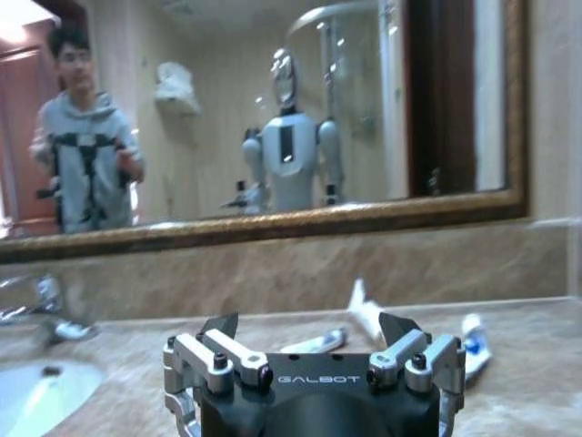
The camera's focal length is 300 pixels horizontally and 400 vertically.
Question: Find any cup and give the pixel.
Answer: I'd need a view that shows the cup, and this one doesn't.

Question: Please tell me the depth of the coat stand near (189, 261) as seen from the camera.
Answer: I can't tell, because I don't see any coat stand.

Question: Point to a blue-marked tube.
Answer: (473, 338)

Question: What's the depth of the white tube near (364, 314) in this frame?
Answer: About 550 mm.

